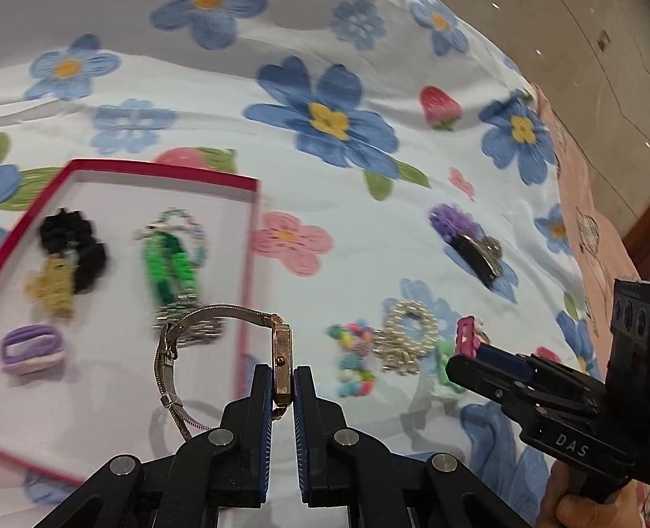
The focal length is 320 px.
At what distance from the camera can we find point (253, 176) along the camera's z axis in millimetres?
343

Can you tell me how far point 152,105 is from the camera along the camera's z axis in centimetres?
34.7

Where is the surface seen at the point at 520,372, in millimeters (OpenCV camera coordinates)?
(145, 73, 192)

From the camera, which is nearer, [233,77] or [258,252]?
[258,252]

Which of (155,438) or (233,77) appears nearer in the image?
(155,438)

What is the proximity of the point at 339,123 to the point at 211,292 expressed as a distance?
0.402 metres

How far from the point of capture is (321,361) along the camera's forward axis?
0.230 m

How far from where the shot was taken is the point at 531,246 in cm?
61.2

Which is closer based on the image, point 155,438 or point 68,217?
point 155,438

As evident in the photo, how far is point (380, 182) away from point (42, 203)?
1.349 feet

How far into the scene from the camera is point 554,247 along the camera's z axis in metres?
0.601

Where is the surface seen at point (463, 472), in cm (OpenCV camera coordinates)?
(3.7, 5.0, 6.2)

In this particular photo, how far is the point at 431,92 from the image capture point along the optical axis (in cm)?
59.3

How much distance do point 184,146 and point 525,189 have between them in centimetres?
72.7

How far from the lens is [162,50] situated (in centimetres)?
35.4

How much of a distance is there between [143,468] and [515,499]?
304 millimetres

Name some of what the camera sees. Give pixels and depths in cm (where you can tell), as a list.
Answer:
- black scrunchie [75,249]: 19.6 cm
- yellowish clip [52,288]: 15.7 cm
- purple hair tie [31,350]
- red tray [247,285]: 24.6 cm
- flowered bedspread [348,212]: 36.9 cm
- mesh band [171,358]

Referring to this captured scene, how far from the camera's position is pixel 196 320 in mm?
134
